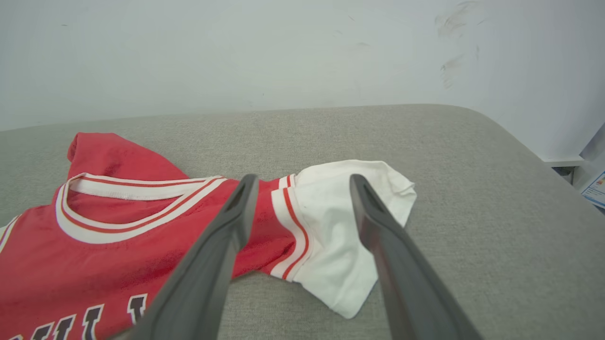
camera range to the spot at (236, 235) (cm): 8.2
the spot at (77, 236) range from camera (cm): 18.1
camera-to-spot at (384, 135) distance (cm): 32.3
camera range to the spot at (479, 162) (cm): 27.7
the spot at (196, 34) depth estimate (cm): 48.3
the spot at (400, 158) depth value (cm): 28.3
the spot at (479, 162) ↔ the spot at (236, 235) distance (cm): 31.0
